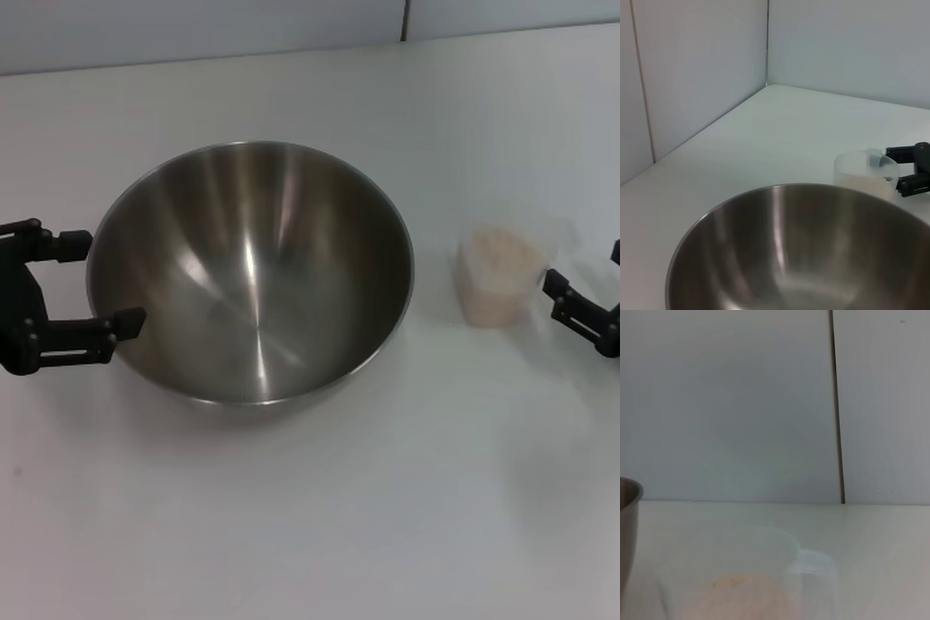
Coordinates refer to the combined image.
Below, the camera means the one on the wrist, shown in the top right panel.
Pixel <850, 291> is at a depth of three hundred eighty millimetres.
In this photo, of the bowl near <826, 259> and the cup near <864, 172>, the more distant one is the cup.
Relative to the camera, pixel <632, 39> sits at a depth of four hundred ninety-two millimetres.
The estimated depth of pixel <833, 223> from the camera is three hundred ninety-four millimetres.
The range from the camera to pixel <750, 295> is three hundred sixty-six millimetres.
